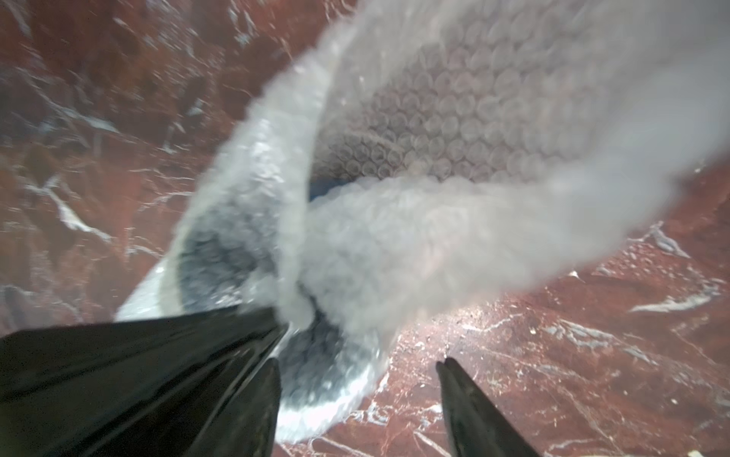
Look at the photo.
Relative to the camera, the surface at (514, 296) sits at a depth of 161 mm.
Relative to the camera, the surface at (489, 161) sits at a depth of 146 mm.
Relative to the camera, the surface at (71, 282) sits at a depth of 289 mm.
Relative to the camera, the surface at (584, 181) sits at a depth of 136 mm.
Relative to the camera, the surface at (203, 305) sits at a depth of 113 mm.
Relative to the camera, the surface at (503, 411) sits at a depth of 184 mm.
